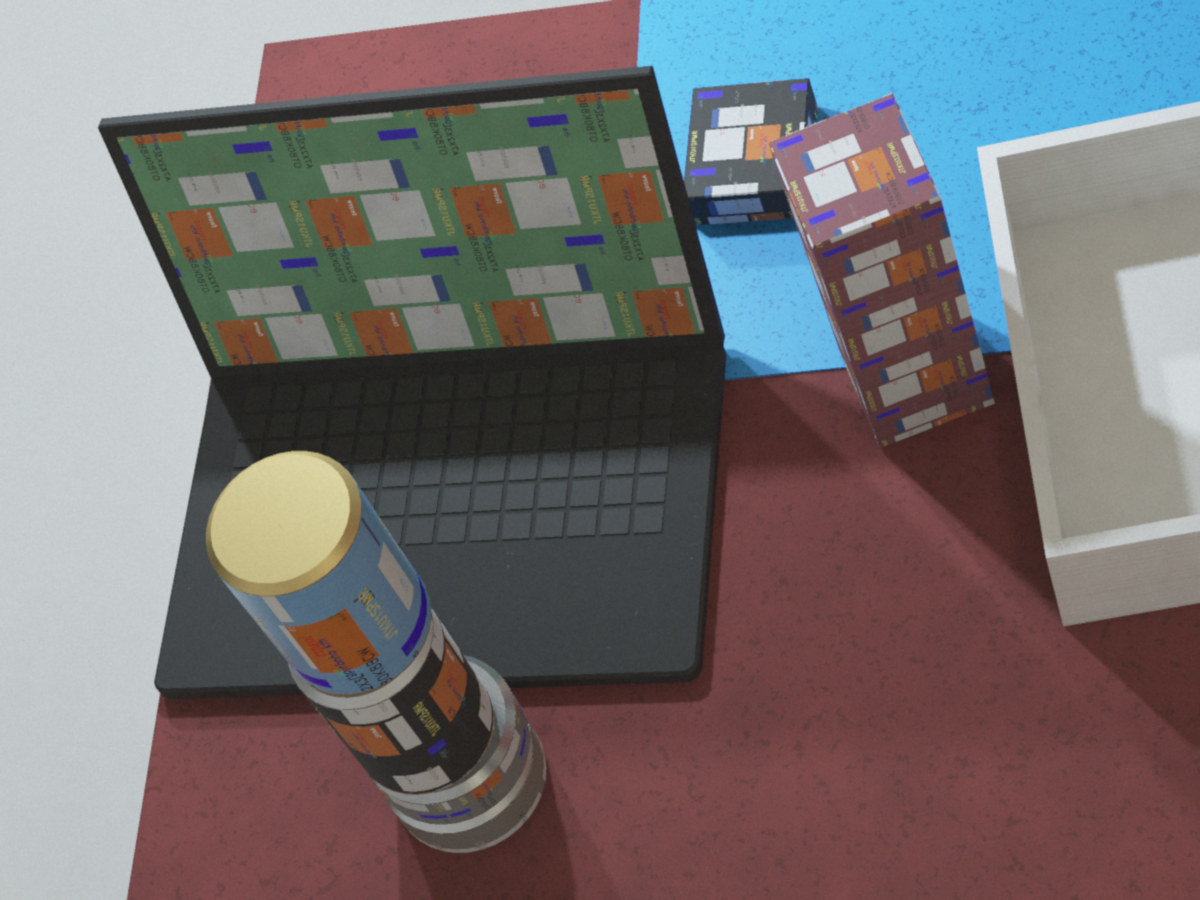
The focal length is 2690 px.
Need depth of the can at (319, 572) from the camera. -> Roughly 3.9 ft from the viewpoint.
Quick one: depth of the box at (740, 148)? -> Roughly 5.2 ft from the viewpoint.
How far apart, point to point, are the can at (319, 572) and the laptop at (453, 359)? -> Estimated: 1.3 ft.
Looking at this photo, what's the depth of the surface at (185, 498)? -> I'd estimate 8.3 ft.
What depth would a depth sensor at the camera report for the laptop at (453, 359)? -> Maybe 5.2 ft.
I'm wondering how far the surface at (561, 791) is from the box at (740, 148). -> The distance is about 1.3 ft.
